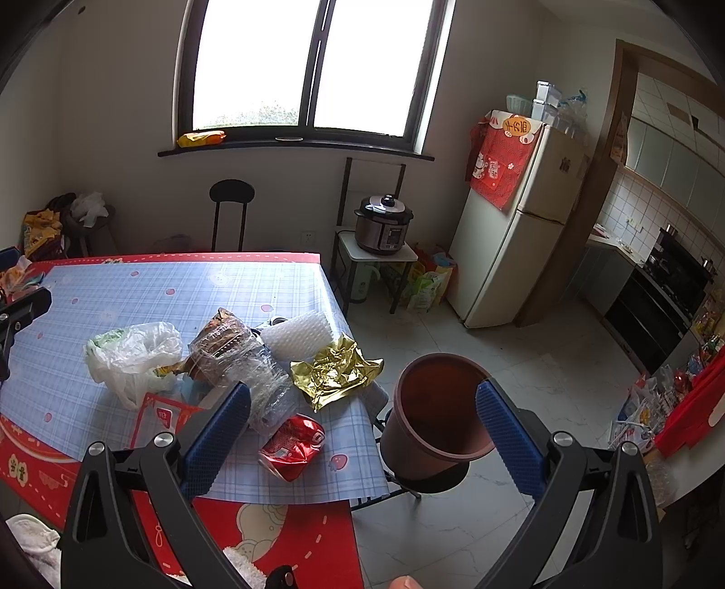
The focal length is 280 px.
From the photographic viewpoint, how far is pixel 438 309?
6.237 feet

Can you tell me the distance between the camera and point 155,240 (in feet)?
4.336

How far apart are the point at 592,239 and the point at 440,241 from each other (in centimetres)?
134.8

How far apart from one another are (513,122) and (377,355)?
152.8 cm

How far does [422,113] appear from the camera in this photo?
142.1cm

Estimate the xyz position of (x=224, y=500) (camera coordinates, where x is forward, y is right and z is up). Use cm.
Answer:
(28.9, -19.6, -28.7)

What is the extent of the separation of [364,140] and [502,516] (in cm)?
212.9

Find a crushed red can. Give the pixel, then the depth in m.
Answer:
(292, 442), 0.356 m

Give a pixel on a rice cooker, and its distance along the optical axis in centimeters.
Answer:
(384,224), 132.9 centimeters

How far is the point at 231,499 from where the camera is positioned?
29.4 cm

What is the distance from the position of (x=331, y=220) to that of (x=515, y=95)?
1.390 m

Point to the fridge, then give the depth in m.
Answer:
(512, 226), 1.304 m

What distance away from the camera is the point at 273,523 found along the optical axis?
28.2 cm

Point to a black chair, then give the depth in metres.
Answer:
[232, 191], 1.166 metres

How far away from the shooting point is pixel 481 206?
4.959 ft

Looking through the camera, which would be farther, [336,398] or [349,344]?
[349,344]

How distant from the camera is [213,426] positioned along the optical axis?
0.080 meters

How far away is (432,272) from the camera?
1.719 m

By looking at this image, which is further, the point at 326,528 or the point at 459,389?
the point at 459,389

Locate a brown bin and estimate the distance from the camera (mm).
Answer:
(435, 417), 708 mm

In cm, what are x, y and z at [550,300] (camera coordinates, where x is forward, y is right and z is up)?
(183.4, 149.0, 0.7)

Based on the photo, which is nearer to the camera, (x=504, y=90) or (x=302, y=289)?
(x=302, y=289)
